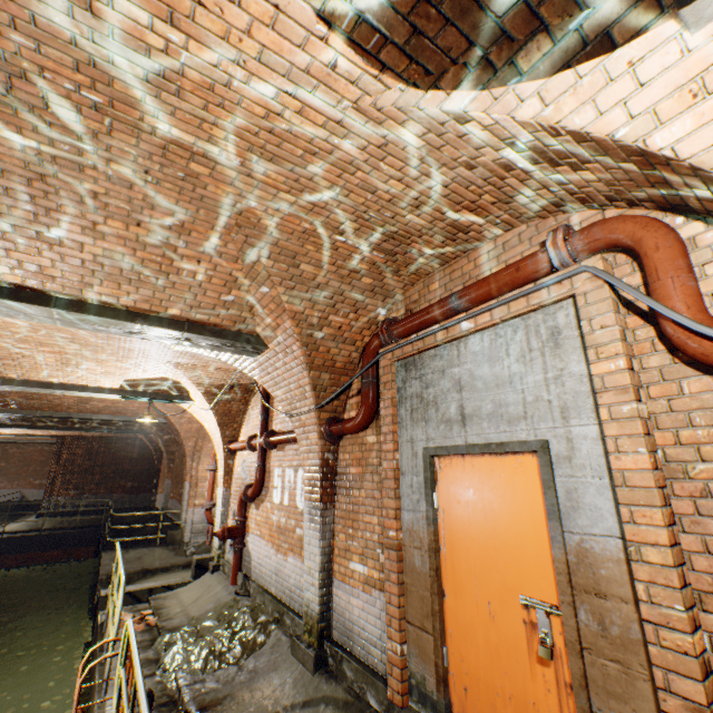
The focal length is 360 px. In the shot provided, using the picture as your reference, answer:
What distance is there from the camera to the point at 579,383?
7.95ft

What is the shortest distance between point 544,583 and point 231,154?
11.9 ft

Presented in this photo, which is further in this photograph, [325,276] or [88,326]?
[88,326]

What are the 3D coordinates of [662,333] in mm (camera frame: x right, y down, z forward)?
(1769, -132, 2062)

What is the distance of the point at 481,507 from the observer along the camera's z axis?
115 inches

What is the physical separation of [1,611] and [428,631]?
20557mm

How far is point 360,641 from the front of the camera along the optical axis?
13.1 feet

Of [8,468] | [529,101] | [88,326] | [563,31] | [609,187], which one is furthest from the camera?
[8,468]

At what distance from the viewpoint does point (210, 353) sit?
19.9 ft

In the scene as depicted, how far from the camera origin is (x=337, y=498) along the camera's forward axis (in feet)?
15.9

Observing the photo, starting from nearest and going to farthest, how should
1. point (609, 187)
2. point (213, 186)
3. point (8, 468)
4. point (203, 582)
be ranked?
point (609, 187) → point (213, 186) → point (203, 582) → point (8, 468)

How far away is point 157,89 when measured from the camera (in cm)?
201

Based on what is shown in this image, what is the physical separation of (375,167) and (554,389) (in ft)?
6.66

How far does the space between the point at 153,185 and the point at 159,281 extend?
124 cm

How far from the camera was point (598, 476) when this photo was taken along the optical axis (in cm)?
224

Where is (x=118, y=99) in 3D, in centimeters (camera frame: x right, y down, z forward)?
(-138, -149, 207)

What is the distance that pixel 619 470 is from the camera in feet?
6.85

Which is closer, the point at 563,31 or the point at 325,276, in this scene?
the point at 563,31

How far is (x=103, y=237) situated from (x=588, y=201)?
3911 mm

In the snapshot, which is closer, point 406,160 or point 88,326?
point 406,160

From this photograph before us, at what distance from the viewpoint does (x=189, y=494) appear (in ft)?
40.7

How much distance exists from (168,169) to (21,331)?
498 cm

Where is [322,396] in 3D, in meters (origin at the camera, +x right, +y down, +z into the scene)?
(-0.46, 0.54, 4.86)
